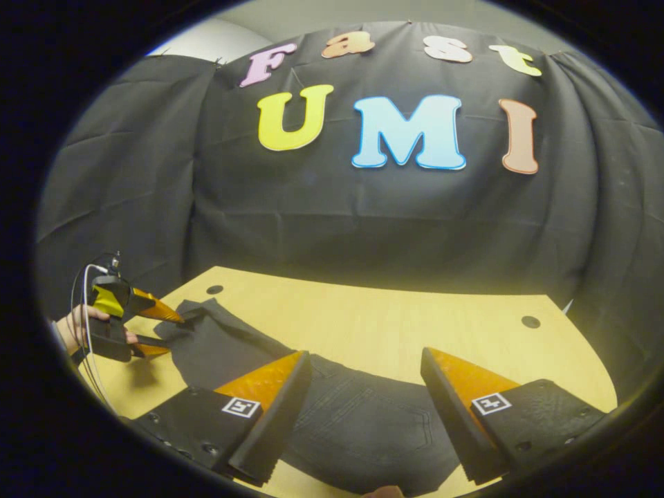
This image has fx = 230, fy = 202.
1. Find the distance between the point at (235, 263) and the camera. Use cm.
105.9 cm
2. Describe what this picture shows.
A fisheye view of two grippers with orange and black fingers around a dark garment on a pale wooden table, with colourful letters on a black curtain behind.
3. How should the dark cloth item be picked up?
Pinch an edge and lift gently.
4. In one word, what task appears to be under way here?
Folding
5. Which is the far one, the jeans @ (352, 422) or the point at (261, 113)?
the point at (261, 113)
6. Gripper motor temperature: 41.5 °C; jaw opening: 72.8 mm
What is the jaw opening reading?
72.8 mm
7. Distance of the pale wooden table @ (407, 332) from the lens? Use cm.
40.0 cm
